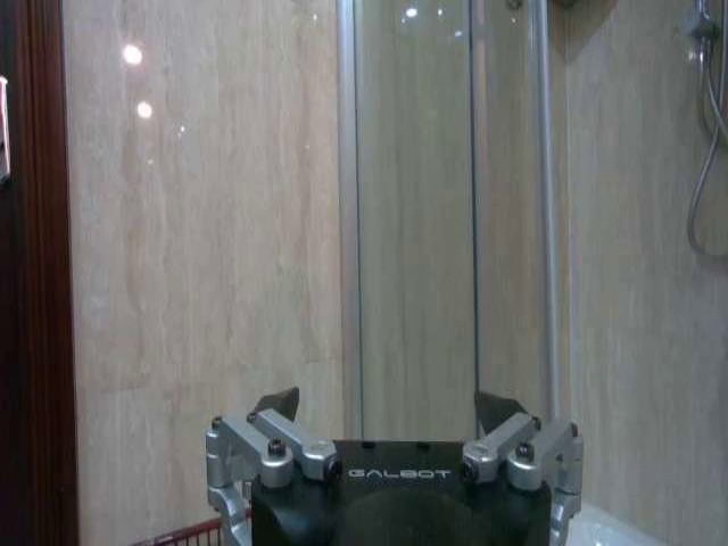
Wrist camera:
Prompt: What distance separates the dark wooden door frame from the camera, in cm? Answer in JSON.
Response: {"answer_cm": 57.7}

